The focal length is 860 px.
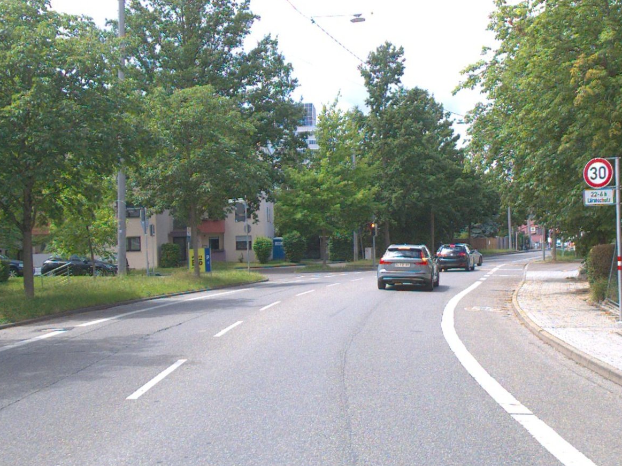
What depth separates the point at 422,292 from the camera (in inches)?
1100

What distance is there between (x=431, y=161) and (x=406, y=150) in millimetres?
3354

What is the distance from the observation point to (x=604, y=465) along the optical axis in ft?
20.4

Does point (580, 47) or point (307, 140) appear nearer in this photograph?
point (580, 47)

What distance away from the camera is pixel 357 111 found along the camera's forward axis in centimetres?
7620

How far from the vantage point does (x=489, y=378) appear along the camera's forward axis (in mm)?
10401

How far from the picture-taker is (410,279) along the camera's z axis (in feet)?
92.7

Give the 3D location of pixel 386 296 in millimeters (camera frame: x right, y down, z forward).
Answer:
(2190, 1772, 24996)

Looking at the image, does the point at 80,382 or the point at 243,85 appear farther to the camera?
the point at 243,85

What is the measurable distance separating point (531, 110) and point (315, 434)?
1820 cm

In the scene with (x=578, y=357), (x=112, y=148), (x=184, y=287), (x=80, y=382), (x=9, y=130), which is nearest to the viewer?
(x=80, y=382)

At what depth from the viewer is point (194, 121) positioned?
36.8 m

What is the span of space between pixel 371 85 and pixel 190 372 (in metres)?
64.5

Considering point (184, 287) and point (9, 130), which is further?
point (184, 287)

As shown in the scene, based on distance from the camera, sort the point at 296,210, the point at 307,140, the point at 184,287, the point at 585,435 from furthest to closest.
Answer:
the point at 307,140
the point at 296,210
the point at 184,287
the point at 585,435

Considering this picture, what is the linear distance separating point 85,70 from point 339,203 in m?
40.2

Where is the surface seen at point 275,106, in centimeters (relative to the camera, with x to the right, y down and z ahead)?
(-266, -918, 6593)

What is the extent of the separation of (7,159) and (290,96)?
1774 inches

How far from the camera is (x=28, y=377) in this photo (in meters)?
10.8

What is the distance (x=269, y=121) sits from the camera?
210ft

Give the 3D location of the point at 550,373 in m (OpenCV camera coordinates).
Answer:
(3.07, 1.71, 10.94)

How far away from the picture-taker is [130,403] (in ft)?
27.9

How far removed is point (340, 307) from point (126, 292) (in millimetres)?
8870
